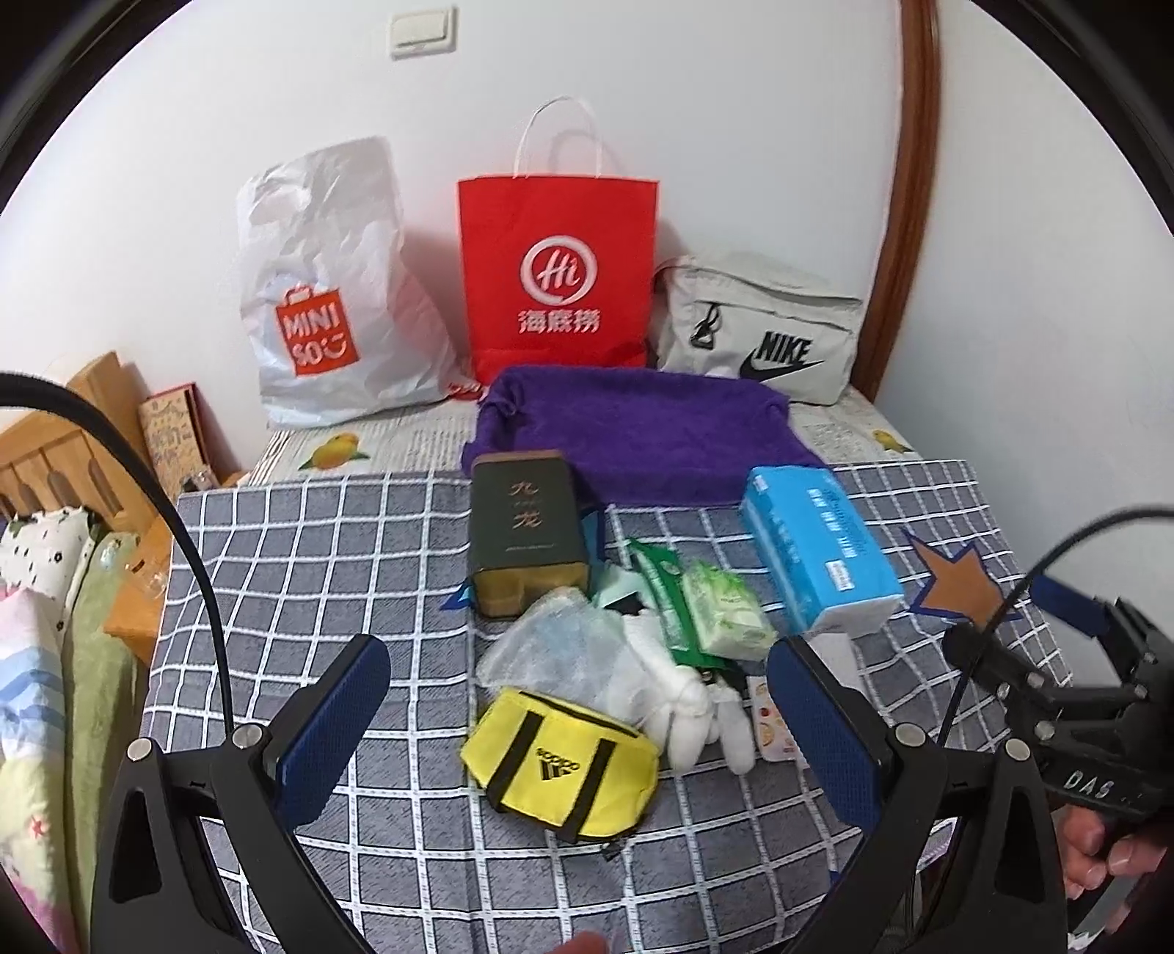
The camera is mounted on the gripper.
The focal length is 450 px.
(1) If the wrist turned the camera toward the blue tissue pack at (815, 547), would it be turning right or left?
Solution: right
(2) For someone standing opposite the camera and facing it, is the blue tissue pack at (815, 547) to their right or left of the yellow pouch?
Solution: left
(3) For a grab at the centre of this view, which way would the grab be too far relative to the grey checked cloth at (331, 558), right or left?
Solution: right
